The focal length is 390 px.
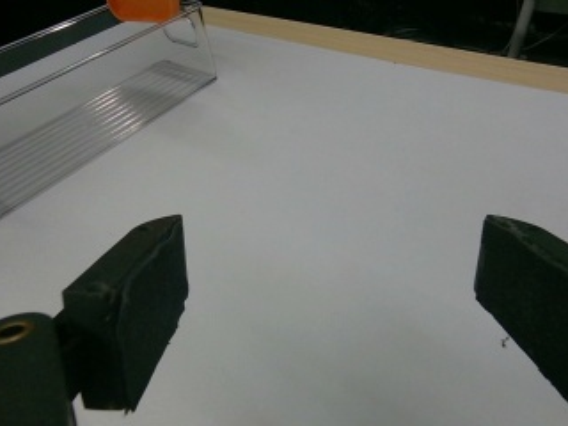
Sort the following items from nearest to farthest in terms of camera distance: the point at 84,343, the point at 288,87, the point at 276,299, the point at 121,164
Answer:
the point at 84,343
the point at 276,299
the point at 121,164
the point at 288,87

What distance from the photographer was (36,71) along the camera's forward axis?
0.453 meters

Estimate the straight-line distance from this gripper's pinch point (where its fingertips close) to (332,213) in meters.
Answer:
0.142

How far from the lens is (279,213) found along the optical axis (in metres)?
0.258

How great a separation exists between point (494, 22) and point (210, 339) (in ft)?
6.539

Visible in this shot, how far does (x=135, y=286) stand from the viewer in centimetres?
7.1

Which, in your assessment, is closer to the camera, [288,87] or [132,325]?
[132,325]

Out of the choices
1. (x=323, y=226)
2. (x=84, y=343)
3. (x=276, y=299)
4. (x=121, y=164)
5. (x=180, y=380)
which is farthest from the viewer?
(x=121, y=164)

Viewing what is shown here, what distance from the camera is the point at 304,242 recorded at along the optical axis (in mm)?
239

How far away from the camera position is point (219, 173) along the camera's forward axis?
0.972 ft

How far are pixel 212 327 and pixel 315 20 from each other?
64.96 inches

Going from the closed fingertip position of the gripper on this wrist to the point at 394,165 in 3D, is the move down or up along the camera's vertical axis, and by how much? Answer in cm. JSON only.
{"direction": "up", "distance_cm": 4.0}

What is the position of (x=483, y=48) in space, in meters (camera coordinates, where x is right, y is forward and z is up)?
(0.864, 1.628, 0.711)

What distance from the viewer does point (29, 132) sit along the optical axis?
367 millimetres

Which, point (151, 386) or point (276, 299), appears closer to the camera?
point (151, 386)

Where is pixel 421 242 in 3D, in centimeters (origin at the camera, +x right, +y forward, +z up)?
(8.2, 22.8, -1.8)

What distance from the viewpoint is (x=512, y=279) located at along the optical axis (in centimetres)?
8.3

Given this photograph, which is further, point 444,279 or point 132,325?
point 444,279

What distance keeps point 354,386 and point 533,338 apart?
115 mm

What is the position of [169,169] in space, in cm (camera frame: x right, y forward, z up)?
(-9.0, 30.6, 3.4)

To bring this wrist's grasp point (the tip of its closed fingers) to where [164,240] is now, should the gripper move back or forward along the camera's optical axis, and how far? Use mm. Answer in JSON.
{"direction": "back", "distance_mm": 27}

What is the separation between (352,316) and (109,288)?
156 mm

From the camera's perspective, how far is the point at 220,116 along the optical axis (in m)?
0.352

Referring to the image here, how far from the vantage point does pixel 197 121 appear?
350mm

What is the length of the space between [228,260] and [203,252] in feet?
0.059

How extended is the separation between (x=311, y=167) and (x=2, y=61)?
0.934 feet

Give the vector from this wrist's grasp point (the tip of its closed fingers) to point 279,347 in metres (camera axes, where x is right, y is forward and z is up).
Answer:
(-0.015, 0.083, -0.061)
